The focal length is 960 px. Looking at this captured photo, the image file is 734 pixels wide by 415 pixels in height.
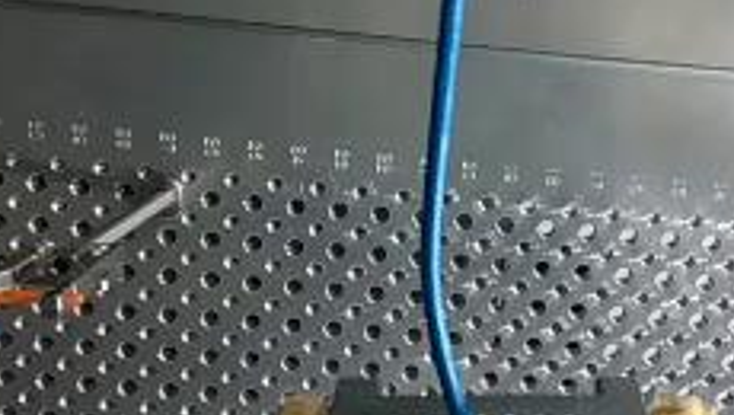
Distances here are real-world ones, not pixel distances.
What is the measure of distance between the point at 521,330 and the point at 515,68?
127 millimetres

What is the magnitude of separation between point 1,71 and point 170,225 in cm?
9.9

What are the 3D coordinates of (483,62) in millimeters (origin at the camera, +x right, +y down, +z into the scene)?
(53, -66, 440)

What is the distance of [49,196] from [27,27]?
0.08m

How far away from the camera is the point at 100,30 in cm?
45.6

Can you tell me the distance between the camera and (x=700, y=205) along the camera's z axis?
44.4 cm

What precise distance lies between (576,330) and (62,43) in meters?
0.27

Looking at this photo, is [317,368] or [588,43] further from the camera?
[317,368]

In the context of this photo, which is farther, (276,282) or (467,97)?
(276,282)

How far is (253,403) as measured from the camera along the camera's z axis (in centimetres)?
49.0

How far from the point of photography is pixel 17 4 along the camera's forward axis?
1.511 feet

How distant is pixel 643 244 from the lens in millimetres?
451

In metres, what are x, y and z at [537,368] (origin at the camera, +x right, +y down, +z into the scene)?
(0.085, 0.080, 0.470)

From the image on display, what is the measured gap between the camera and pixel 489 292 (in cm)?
46.4

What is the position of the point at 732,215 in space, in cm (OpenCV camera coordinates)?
(17.3, 0.3, 44.3)

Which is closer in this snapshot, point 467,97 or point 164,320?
point 467,97

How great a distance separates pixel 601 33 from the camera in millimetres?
432

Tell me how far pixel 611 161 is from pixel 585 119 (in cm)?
2.3

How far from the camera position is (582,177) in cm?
44.7

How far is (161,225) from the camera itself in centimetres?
47.2

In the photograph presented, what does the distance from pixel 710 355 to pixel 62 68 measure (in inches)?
13.16
